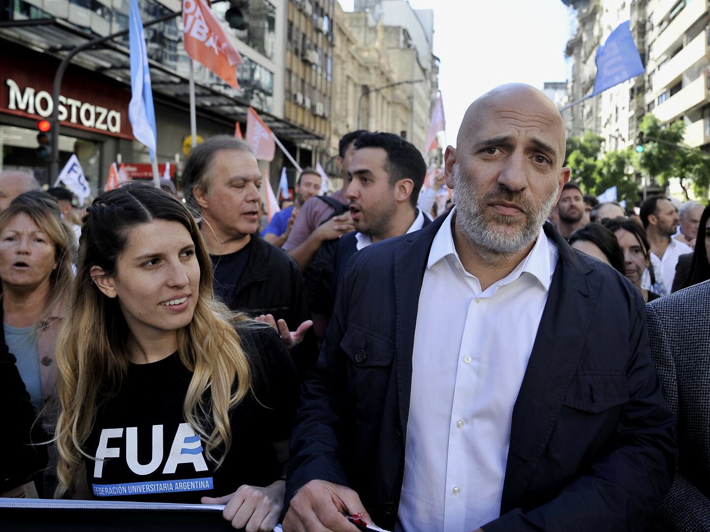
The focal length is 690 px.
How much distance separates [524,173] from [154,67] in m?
20.7

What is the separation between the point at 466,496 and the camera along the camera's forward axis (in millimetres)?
2178

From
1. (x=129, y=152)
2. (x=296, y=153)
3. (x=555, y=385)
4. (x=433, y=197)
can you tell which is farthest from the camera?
(x=296, y=153)

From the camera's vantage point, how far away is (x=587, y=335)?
2.14m

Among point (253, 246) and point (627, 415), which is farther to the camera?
point (253, 246)

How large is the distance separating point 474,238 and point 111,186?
911 centimetres

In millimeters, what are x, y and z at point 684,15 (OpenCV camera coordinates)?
(22124, -16886, 45261)

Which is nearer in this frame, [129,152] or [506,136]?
[506,136]

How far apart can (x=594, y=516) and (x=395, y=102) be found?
254 ft

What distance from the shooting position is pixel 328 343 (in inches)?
98.5

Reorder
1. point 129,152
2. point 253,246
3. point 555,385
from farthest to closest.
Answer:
point 129,152 > point 253,246 > point 555,385

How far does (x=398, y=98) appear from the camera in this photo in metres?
77.7

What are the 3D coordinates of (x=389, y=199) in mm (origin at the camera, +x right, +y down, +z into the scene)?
(246, -469, 4870)

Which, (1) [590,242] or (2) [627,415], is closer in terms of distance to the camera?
(2) [627,415]

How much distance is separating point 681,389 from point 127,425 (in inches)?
77.1

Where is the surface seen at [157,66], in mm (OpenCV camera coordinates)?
(-5762, -5842, 20719)

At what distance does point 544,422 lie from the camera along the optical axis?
2081 millimetres

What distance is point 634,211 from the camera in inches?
605

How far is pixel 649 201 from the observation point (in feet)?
26.2

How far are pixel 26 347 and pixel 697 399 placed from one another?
3.06 m

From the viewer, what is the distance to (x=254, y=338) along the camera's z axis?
9.21 ft

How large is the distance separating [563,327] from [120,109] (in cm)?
2450

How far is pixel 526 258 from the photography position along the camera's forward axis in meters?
2.31
